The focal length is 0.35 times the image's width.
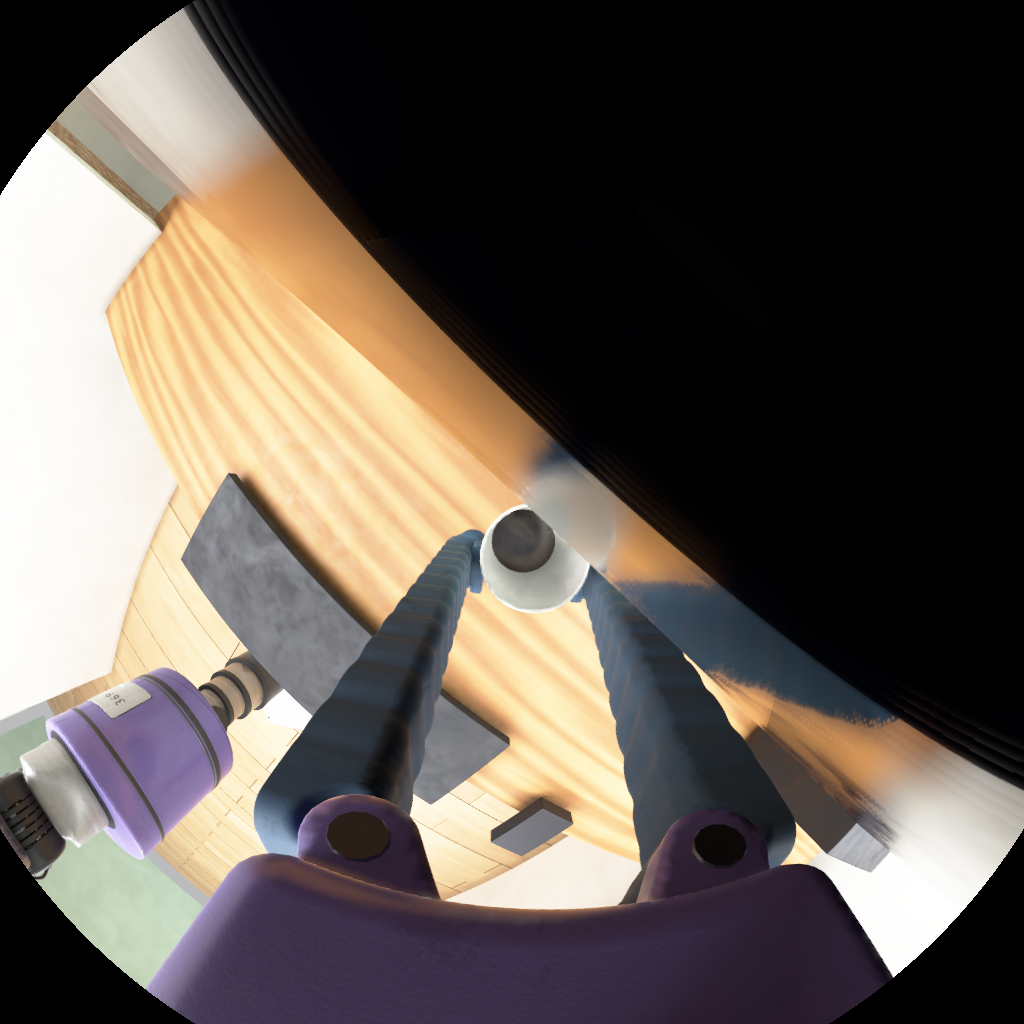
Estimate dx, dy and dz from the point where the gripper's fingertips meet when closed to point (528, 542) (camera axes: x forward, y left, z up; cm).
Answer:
(5.0, -0.3, 1.4)

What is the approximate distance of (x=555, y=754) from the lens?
17.92 inches

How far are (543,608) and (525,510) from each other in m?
0.14

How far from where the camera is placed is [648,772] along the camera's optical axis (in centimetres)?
6.9

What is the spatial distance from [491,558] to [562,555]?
6.0 cm

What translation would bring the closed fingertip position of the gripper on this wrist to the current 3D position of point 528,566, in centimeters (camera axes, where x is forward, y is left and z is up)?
(5.1, -0.3, -0.9)

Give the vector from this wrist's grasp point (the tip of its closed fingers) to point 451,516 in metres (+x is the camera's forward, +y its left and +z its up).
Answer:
(0.150, 0.089, 0.038)

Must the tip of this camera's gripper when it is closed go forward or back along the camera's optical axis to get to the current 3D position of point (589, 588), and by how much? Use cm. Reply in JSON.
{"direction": "back", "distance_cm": 6.2}

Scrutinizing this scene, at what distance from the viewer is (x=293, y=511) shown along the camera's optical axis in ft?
1.45

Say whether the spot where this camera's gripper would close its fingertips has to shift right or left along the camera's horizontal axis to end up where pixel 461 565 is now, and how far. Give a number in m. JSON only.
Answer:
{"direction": "left", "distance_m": 0.044}

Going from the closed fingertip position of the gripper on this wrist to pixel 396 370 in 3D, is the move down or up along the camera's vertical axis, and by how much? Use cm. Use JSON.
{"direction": "up", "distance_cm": 6.5}

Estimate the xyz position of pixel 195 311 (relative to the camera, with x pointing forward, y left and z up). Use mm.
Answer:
(431, 609, 386)

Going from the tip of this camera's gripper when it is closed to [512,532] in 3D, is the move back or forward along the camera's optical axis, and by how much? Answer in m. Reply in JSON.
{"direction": "forward", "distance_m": 0.050}

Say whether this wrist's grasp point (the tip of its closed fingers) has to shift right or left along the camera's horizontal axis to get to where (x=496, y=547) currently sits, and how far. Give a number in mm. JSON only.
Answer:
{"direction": "left", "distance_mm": 28}

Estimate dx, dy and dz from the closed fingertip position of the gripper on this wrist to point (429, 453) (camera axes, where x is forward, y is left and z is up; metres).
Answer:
(0.149, 0.118, 0.118)

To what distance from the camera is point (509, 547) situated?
1.147ft

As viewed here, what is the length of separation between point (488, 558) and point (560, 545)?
0.08 metres

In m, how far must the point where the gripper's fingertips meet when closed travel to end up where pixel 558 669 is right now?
0.23

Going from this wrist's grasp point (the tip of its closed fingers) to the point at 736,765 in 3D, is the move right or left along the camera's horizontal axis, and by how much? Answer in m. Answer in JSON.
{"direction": "right", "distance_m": 0.034}

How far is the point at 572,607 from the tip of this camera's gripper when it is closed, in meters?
0.19
